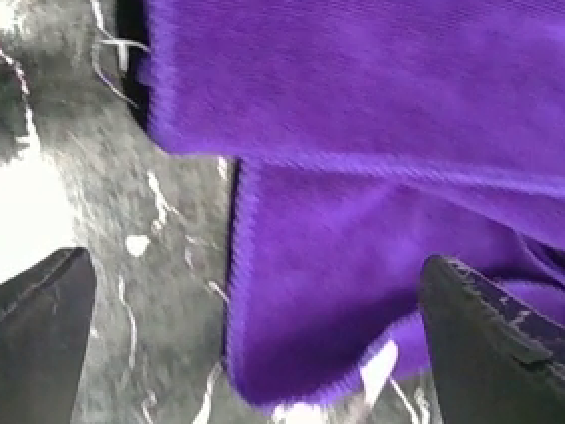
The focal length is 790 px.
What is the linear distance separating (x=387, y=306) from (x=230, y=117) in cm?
10.5

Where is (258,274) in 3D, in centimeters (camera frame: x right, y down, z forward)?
(-0.8, 2.0, 26.0)

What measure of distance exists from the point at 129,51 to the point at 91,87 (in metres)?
0.015

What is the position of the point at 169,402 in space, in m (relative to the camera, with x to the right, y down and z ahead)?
(-0.037, 0.063, 0.262)

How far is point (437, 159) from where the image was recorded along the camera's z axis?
25.7cm

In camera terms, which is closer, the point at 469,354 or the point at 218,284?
the point at 469,354

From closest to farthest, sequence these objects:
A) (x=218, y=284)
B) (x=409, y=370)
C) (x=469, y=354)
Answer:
(x=469, y=354) → (x=218, y=284) → (x=409, y=370)

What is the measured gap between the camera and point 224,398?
0.273 m

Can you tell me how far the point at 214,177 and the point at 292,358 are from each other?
0.240 feet

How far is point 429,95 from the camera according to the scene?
0.249 metres

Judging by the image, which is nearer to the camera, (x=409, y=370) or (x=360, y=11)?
(x=360, y=11)

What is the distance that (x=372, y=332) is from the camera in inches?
11.29

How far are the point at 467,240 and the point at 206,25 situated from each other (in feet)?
0.473

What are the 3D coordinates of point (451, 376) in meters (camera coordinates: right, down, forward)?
(0.028, 0.027, 0.131)

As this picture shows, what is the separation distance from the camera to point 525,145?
268 millimetres

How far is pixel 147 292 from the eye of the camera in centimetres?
24.5

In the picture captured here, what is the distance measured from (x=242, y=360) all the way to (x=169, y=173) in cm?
7.2

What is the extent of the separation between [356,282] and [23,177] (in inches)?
4.90

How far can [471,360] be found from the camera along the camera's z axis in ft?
0.387

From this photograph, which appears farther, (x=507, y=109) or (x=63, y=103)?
(x=507, y=109)

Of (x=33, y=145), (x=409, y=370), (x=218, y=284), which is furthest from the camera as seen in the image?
(x=409, y=370)

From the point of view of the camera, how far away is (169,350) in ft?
0.839

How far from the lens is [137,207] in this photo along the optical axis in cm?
23.4
